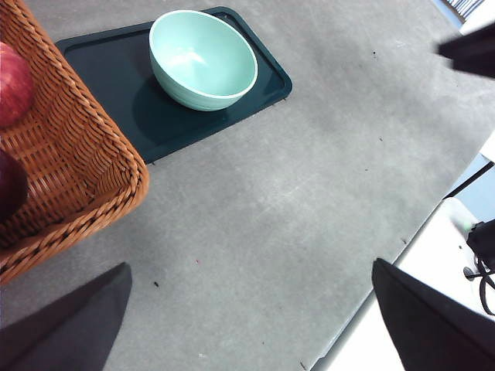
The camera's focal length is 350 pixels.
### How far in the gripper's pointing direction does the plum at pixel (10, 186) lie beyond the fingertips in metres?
Around 0.126 meters to go.

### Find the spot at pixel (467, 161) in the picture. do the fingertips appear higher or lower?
In the picture, the fingertips appear lower than the spot at pixel (467, 161).

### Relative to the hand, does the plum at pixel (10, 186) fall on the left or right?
Looks like left.

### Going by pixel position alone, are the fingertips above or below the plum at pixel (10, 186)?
In the photo, the fingertips are below the plum at pixel (10, 186).

